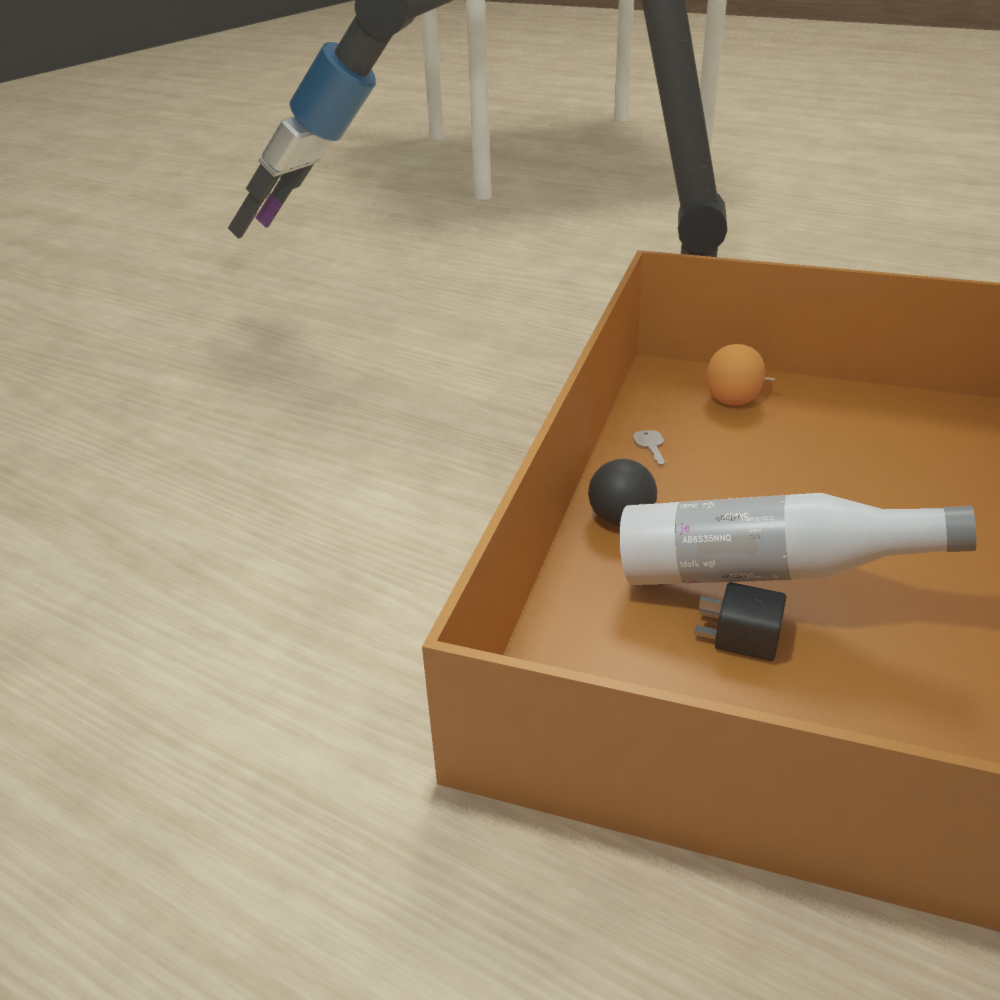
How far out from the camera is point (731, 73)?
2.17 meters

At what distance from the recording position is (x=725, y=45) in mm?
2442

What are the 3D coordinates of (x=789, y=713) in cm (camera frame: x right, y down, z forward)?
(19.0, 14.0, 60.1)

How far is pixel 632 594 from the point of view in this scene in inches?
27.50

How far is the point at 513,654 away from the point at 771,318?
1.635ft

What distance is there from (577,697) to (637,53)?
7.591 ft

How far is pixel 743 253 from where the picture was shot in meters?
1.25

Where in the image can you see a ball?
(620, 489)

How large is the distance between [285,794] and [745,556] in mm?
340

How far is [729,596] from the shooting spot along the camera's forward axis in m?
0.64

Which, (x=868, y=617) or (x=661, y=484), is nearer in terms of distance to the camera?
(x=868, y=617)

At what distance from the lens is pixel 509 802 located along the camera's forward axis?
0.55 m

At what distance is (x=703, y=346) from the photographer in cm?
98.6

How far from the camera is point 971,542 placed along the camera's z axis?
59.0 cm

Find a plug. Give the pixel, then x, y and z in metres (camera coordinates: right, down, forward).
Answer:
(745, 620), at (0.168, 0.082, 0.623)

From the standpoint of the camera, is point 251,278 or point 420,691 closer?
point 420,691

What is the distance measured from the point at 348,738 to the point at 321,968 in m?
0.15

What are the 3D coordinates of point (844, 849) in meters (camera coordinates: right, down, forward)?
(0.182, 0.185, 0.484)

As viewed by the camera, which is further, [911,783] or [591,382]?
[591,382]
